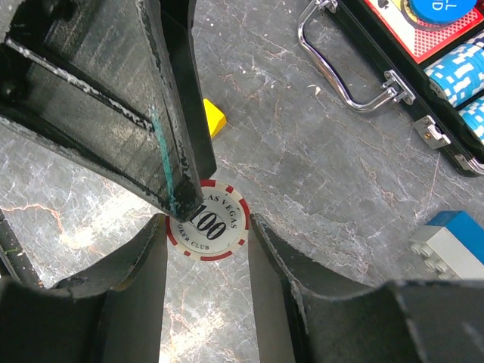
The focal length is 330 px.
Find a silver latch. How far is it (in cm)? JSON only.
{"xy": [437, 140], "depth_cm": 25.9}
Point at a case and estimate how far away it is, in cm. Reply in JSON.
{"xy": [359, 15], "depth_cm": 27.7}
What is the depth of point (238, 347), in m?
0.30
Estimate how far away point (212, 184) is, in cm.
14.6
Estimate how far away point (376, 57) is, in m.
0.28
